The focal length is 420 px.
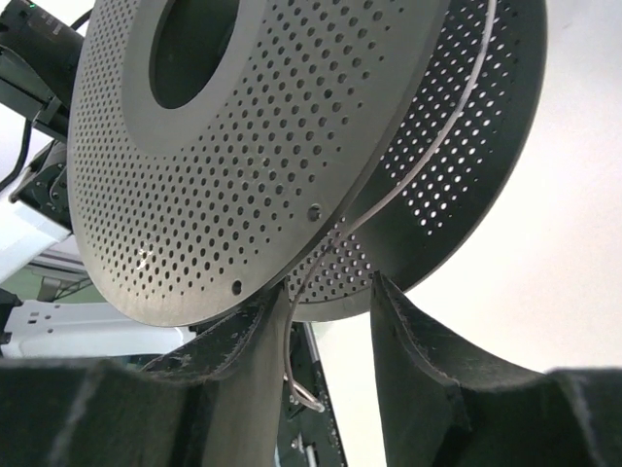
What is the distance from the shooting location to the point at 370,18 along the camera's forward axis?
0.098 m

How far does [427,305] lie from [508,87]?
0.305 meters

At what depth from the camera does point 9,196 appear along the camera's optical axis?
35.0cm

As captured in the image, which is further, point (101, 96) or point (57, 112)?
point (57, 112)

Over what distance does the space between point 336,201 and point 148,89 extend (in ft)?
0.335

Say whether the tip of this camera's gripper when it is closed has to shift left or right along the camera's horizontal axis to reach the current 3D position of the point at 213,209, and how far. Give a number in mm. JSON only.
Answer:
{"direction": "left", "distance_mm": 35}

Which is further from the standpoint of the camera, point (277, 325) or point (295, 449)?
point (295, 449)

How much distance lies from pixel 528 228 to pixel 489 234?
0.038 meters

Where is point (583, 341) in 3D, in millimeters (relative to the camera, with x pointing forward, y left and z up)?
(286, -195, -77)

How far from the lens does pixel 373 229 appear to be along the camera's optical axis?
16.6 cm

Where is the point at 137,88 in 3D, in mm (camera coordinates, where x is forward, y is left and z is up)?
(163, 66, 56)

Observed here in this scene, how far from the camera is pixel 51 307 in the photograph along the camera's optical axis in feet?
1.589

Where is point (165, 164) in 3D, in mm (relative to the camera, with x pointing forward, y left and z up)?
(139, 47, 22)

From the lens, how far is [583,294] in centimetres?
29.5

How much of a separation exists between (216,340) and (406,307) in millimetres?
48

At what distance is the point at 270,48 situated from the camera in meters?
0.118

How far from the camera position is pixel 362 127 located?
9.4 centimetres

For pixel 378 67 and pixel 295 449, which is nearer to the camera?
pixel 378 67

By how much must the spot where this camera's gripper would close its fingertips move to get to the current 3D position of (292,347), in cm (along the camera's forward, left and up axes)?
(43.3, 3.2, -14.1)

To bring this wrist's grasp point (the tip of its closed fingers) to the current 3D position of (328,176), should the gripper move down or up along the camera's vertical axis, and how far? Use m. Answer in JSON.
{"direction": "up", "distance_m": 0.030}

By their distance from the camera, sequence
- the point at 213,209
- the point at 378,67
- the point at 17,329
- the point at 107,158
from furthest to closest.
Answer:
1. the point at 17,329
2. the point at 107,158
3. the point at 213,209
4. the point at 378,67

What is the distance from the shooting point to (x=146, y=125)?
0.500ft

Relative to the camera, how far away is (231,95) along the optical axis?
12.5 centimetres

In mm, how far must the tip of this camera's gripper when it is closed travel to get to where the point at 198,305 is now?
49

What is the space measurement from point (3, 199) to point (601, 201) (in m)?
0.473

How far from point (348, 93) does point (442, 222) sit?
0.236 feet

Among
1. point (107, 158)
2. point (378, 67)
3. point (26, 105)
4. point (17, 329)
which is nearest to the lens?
point (378, 67)
